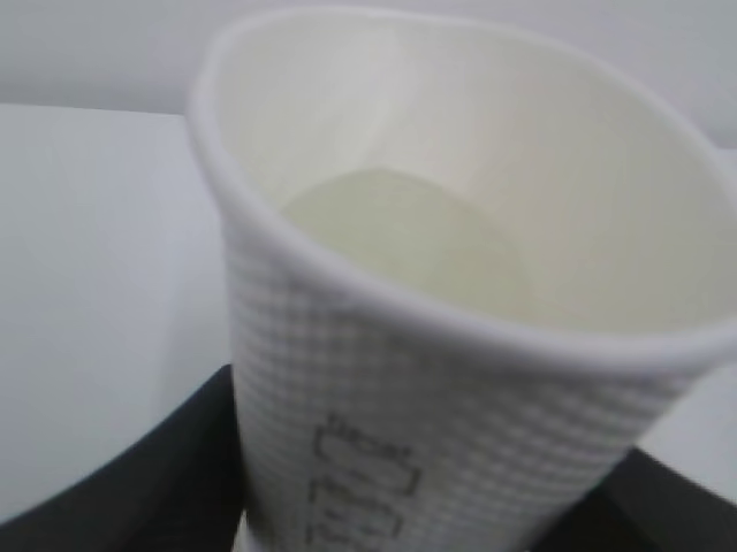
Q: How far does the camera sit from the spot at (142, 90)? Use metres. Tell me briefly.
A: Estimated at 0.312m.
Q: Depth to the spot at (12, 168), please. Use metres. Tell me briefly.
A: It's roughly 0.238m from the lens.
Q: Distance of the spot at (708, 86) from camera < 0.2m? True or false?
A: False
Q: Between the spot at (650, 67) and the spot at (142, 90), how far is it? Use metres. Tell me briefly.
A: The distance is about 0.294m.
Q: Can you tell me which is farther away, the spot at (650, 67) or the spot at (215, 221)? Tell me briefly.
A: The spot at (650, 67), I'd say.
